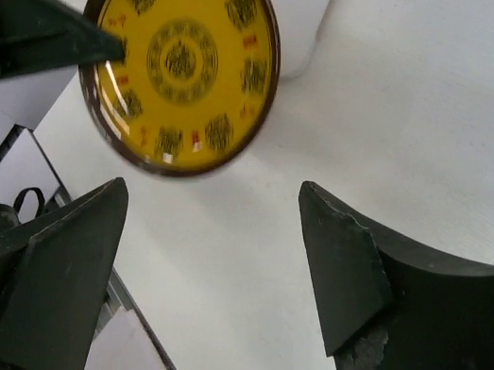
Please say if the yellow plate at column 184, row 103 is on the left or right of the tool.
left
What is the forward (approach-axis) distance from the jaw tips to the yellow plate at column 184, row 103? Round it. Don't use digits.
four inches
